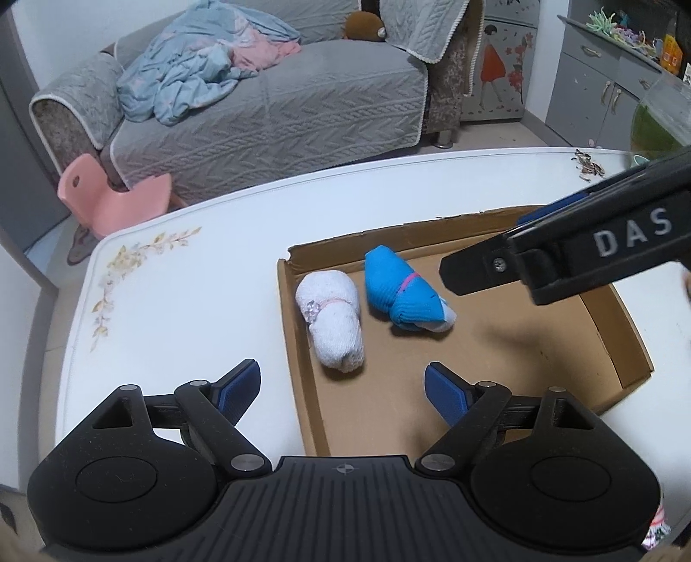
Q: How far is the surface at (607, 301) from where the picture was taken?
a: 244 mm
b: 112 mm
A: a
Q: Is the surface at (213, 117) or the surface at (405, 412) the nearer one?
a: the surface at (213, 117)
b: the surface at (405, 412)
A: b
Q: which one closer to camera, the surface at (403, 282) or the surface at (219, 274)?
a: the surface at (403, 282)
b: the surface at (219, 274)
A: a
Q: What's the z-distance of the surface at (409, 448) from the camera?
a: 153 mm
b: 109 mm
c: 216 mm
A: c
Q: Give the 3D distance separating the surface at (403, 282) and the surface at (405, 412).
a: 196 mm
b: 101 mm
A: b
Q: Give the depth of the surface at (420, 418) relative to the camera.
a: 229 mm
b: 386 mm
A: a
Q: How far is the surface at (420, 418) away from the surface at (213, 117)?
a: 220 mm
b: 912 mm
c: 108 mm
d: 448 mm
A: b
